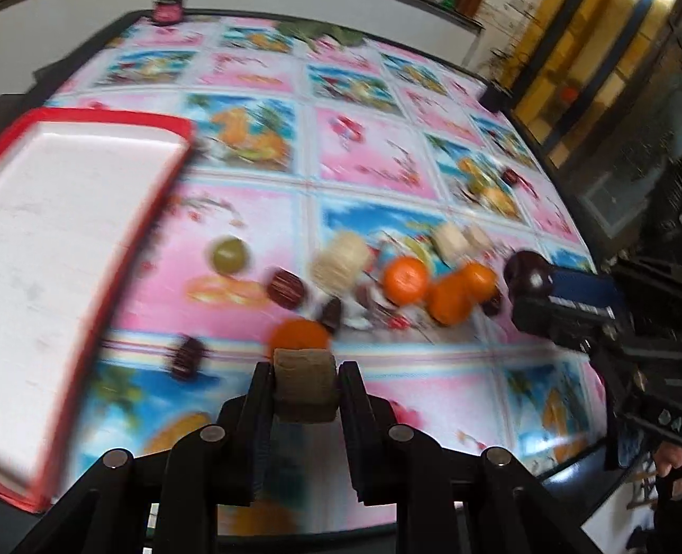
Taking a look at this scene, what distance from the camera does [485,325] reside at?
0.253m

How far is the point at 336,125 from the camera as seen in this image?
33.3 centimetres

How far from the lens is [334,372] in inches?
4.73

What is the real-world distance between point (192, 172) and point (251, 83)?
0.591 feet

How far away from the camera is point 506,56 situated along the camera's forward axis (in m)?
1.189

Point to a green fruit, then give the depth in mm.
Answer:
(229, 254), 193 mm

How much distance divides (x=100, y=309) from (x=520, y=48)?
185.3 cm

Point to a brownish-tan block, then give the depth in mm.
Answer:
[305,382], 116 mm

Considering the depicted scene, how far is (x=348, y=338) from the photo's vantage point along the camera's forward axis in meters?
0.208

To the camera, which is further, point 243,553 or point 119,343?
point 119,343

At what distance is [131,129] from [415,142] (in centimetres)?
31.3

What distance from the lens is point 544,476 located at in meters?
0.195

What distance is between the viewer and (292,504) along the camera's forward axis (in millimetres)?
143

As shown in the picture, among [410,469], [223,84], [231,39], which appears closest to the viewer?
[410,469]

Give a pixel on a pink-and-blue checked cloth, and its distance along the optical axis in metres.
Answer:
(364,153), 0.322 metres

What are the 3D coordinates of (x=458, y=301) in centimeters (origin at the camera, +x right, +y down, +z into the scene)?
(8.4, 1.7, 22.0)

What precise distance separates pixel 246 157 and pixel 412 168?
17.5 cm

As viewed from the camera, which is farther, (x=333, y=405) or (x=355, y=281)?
(x=355, y=281)

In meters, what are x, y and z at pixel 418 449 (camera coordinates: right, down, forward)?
(0.021, 0.044, 0.074)

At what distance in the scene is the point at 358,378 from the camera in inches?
4.41
